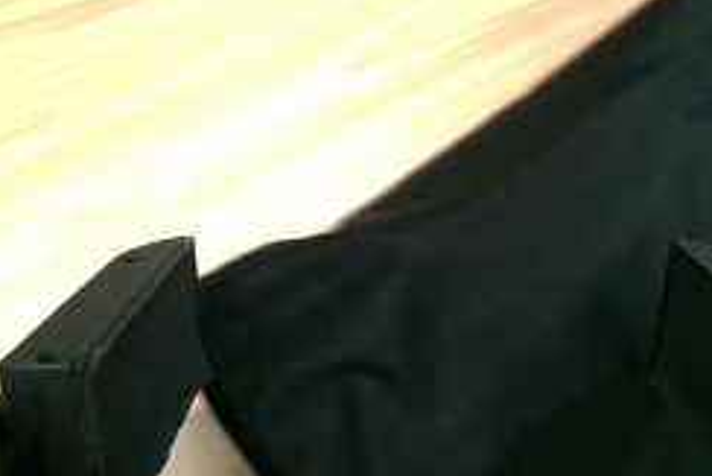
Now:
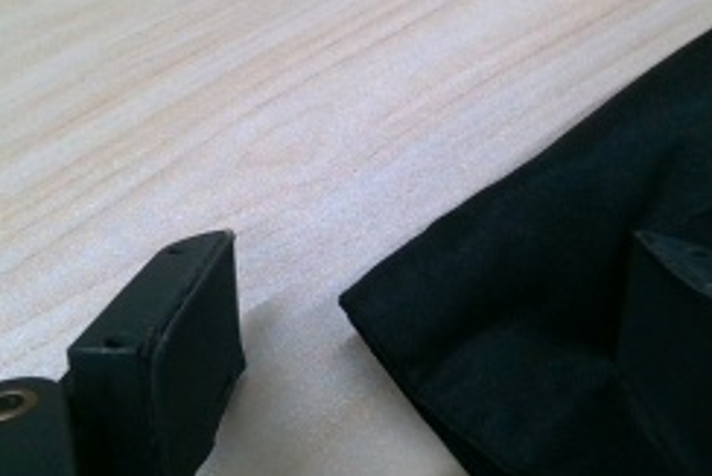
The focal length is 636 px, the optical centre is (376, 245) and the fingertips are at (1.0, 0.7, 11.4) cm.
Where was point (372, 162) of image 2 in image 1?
[185, 219]
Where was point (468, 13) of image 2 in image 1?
[272, 97]
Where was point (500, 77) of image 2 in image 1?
[294, 149]
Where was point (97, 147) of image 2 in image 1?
out of view
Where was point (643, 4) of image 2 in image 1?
[410, 93]
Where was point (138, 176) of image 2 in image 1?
out of view
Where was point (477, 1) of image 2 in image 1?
[280, 88]
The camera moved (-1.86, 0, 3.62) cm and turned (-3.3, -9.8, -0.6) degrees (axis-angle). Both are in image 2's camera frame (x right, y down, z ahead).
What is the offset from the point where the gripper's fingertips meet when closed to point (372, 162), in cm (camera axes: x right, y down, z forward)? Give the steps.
In image 1: (185, 219)
Lens distortion: small
With the camera's turn undone = (185, 219) rotated by (3.3, 9.8, 0.6) degrees = (299, 182)
Disparity in x = 299 - 372 = -73 px
Pixels from centre = 299 - 376 = -77 px
Depth = (focal length × move right - pixels from centre × move ahead) / disparity = (636 × (-1.86) - (-77) × 3.62) / (-73) = (-1182.96 - (-278.74)) / (-73) = -904.22 / (-73) = 12.4 cm
Right of the camera = (x - centre x) × depth / focal length = (372 - 376) × 12.4 / 636 = -0.1 cm
Down from the camera = (y - centre y) × depth / focal length = (162 - 245) × 12.4 / 636 = -1.6 cm
Offset = (right, down, depth) - fingertips = (-0.1, -1.6, 12.4) - (1.0, 0.7, 11.4) = (-1.1, -2.3, 1.0) cm
Would the fingertips close on that exact spot? no
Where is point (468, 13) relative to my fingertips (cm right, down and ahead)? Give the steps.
In image 1: (272, 97)
Lens distortion: small
With the camera's turn undone = (272, 97) rotated by (3.3, 9.8, 0.6) degrees = (383, 59)
Disparity in x = 383 - 468 = -85 px
Pixels from centre = 383 - 376 = 7 px
Depth = (focal length × move right - pixels from centre × move ahead) / disparity = (636 × (-1.86) - 7 × 3.62) / (-85) = (-1182.96 - 25.34) / (-85) = -1208.3 / (-85) = 14.2 cm
Right of the camera = (x - centre x) × depth / focal length = (468 - 376) × 14.2 / 636 = 2.1 cm
Down from the camera = (y - centre y) × depth / focal length = (13 - 245) × 14.2 / 636 = -5.2 cm
Offset = (right, down, depth) - fingertips = (2.1, -5.2, 14.2) - (1.0, 0.7, 11.4) = (1.1, -5.9, 2.8) cm
Would the fingertips close on that exact spot? no
